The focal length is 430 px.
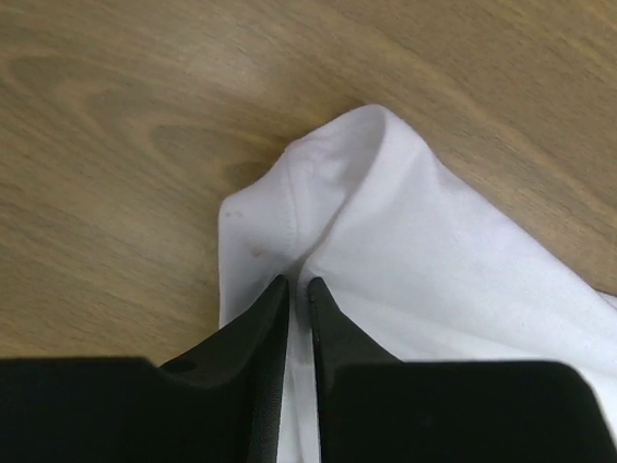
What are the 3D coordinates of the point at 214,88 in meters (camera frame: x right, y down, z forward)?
(-0.030, -0.046, 0.137)

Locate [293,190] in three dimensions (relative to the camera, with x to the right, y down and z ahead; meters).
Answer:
(-0.005, -0.014, 0.142)

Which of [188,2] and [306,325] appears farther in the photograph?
[306,325]

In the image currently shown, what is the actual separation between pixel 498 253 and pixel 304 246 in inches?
2.76

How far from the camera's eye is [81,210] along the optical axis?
0.471 ft

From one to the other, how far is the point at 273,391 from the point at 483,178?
0.331ft

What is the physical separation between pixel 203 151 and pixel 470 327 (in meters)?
0.12

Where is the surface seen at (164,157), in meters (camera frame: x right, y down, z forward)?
(-0.047, -0.024, 0.141)

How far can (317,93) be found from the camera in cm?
13.9

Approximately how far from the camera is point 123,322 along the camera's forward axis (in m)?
0.15

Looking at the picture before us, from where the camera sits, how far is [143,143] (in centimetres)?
14.0

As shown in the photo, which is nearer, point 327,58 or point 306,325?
point 327,58

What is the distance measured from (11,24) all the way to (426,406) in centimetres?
15.7

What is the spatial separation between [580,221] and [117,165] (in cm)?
16.6

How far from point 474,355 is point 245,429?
0.12 metres

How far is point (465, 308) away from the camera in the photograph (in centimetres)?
15.8

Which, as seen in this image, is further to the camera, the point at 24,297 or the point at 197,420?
the point at 24,297

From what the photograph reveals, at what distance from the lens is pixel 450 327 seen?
160 millimetres

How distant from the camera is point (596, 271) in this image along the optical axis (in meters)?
0.16

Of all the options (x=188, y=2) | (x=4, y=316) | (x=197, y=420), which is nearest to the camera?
(x=197, y=420)

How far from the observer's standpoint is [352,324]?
10.0 centimetres

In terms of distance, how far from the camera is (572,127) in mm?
147

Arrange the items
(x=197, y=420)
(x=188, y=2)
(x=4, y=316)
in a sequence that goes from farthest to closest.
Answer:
(x=4, y=316) → (x=188, y=2) → (x=197, y=420)
